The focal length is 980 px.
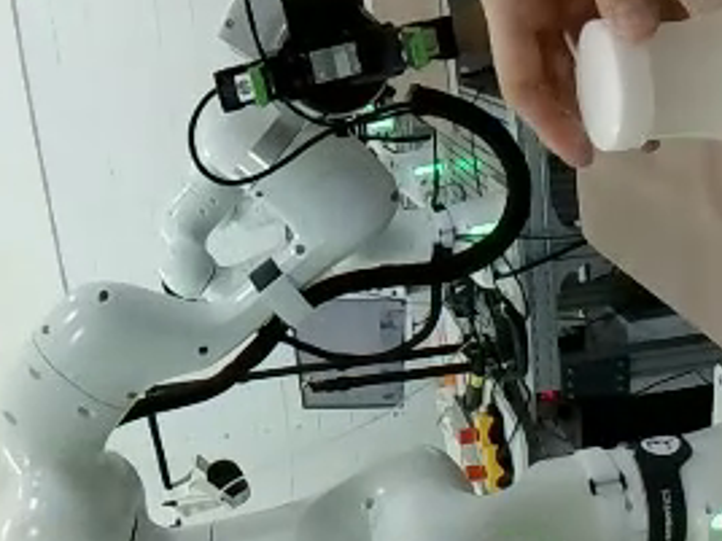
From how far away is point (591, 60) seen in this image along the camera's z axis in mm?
378

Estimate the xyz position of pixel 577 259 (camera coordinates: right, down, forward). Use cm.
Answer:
(44.5, -2.5, 196.6)

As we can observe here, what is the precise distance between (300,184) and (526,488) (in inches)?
13.29

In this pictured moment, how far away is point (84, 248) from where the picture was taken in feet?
14.929

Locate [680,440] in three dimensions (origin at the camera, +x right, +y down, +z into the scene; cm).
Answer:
(30.3, 15.6, 87.8)

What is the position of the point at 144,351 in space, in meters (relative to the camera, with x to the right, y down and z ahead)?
(-0.180, 0.067, 0.796)

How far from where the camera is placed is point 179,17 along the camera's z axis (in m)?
4.351

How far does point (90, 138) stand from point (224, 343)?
3.869m

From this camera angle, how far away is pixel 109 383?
2.577 ft

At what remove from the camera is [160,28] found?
4355 mm

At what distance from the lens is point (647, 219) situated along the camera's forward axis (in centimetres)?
79.9

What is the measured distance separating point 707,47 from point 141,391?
0.587 meters

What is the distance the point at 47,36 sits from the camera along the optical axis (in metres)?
4.285

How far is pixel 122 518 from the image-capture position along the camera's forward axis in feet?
2.639

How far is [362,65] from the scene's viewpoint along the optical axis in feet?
2.001
